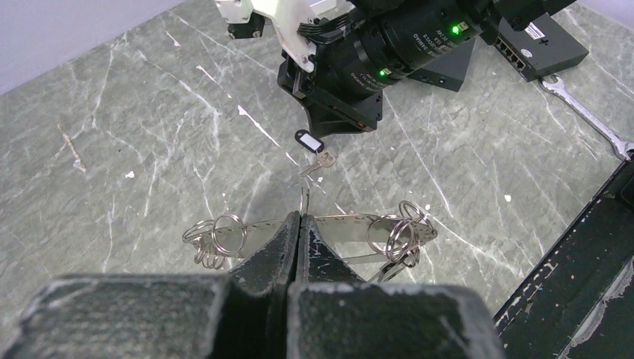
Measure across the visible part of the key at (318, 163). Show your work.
True size ~ 5.6 cm
Edges: (299, 175), (334, 154)
Size in pixels = sqrt((334 - 299)**2 + (175 - 154)**2) = 41 px
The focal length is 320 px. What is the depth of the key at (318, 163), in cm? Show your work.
Distance from the camera = focal length * true size / size in pixels = 320 * 5.6 / 41 = 43.7 cm
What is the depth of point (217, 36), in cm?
55.5
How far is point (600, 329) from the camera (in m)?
0.341
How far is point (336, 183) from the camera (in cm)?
42.7
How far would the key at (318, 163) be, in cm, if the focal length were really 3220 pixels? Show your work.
Distance from the camera = focal length * true size / size in pixels = 3220 * 5.6 / 41 = 439.8 cm
